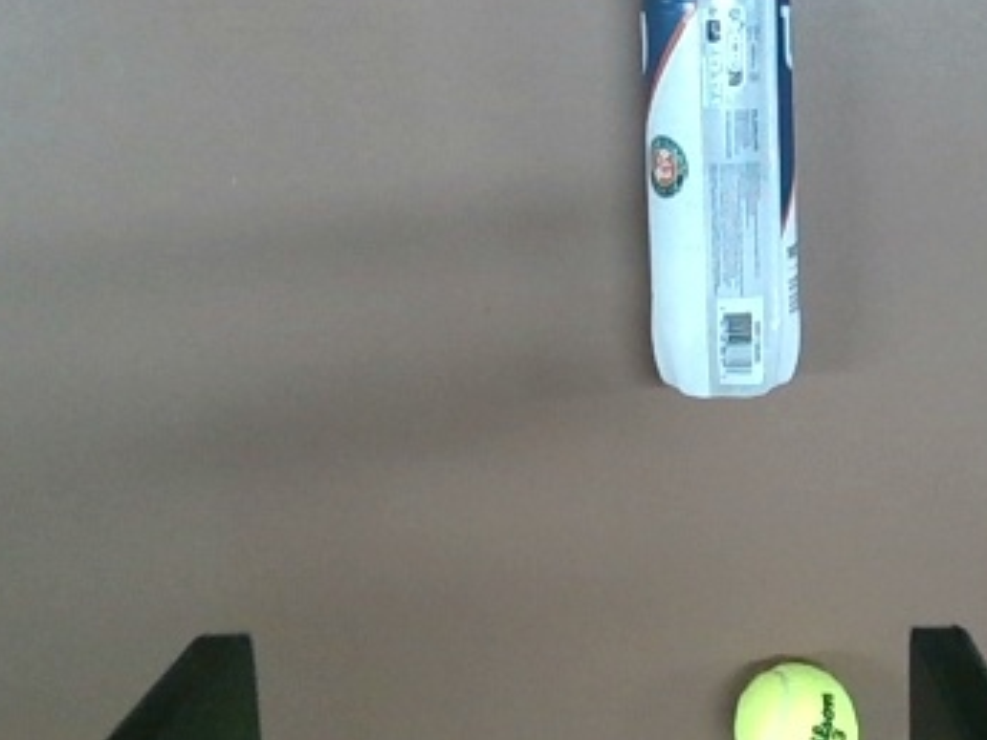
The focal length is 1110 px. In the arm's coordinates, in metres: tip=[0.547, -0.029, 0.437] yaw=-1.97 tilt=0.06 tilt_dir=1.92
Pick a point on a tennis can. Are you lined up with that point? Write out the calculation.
Tennis can: pixel (727, 182)
Going straight down, the gripper lands at: (661, 242)
Error right in the picture ≈ 0.032 m
Error up in the picture ≈ 0.031 m
Picture right, in the arm's axes = (cos(yaw), sin(yaw)) = (cos(-1.97), sin(-1.97)) = (-0.389, -0.921)
Picture up, in the arm's axes = (-sin(yaw), cos(yaw)) = (0.921, -0.389)
Move = error right × picture right + error up × picture up = 0.032 × (-0.389, -0.921) + 0.031 × (0.921, -0.389) = (0.016, -0.042) m
Target = tip + move = (0.547, -0.029) + (0.016, -0.042) = (0.563, -0.071) m
Distance to move = √(0.016² + (-0.042)²) = 0.045 m
Lined up (within 0.02 m)? 0.045 ≥ 0.02, so no
